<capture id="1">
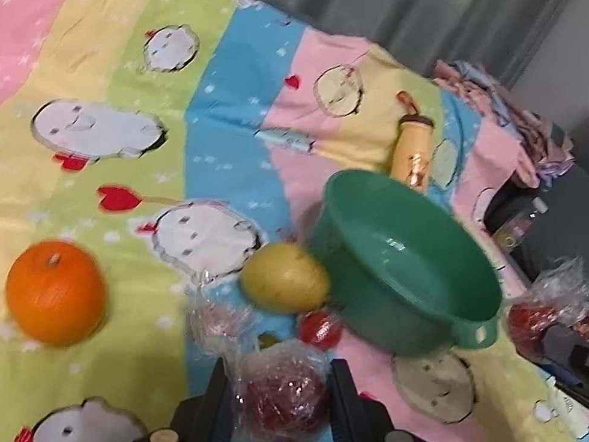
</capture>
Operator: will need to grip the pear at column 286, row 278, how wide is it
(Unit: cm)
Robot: Approximately 7 centimetres.
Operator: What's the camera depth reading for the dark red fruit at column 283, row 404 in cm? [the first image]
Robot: Approximately 11 centimetres.
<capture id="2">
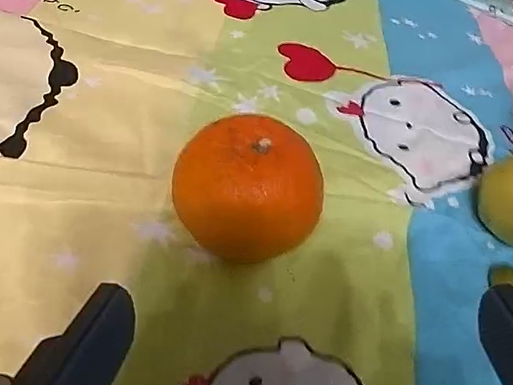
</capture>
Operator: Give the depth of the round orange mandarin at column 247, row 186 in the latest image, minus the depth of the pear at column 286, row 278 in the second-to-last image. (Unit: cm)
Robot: -8 centimetres.
